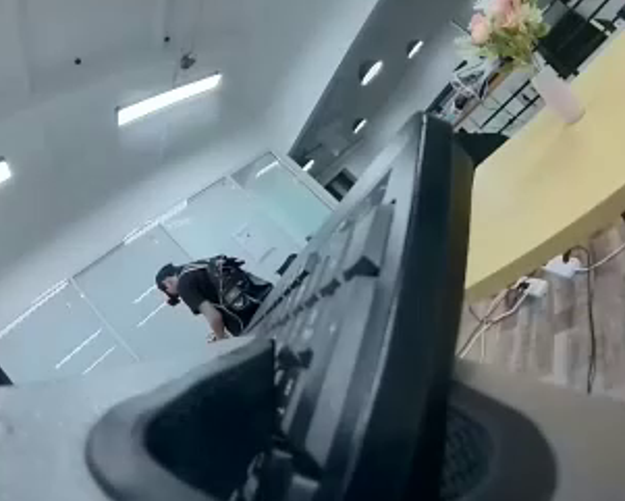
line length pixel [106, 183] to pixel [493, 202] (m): 4.7
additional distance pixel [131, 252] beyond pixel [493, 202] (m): 3.0
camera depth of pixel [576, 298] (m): 1.1
